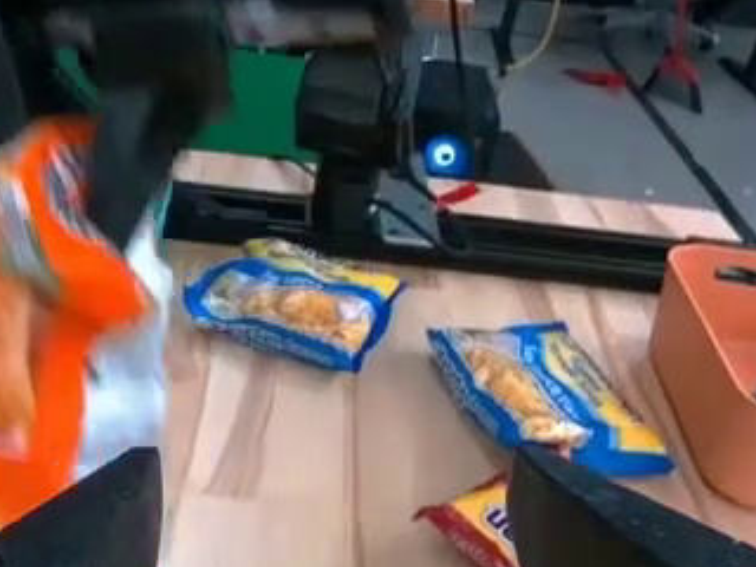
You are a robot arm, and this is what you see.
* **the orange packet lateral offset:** left 0.071 m
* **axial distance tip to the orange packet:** 0.073 m
